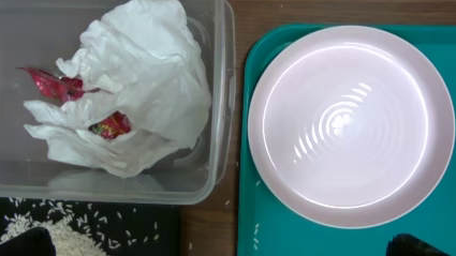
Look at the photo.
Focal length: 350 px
How far ahead of your fingertips is the white plate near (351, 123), counting only the way the gripper faces? (in centimeters) No need to be exact. Write numbers in words. -> twenty-three centimetres
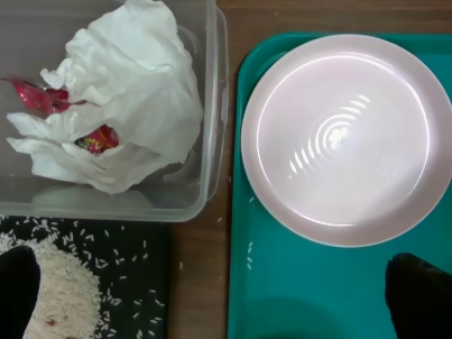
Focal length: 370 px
How far ahead of your fingertips is the white plate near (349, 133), counting only the way the gripper faces? (in centimeters) No need to be exact. Write numbers in words. -> twenty-three centimetres
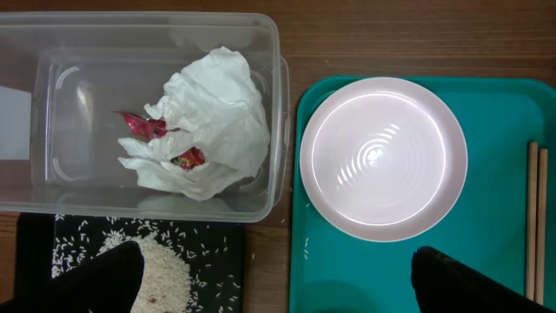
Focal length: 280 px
How far ahead of your fingertips is the white plate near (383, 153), counting only the way the gripper faces? (in centimeters) No need to be exact. Write numbers in words. -> twenty-three centimetres
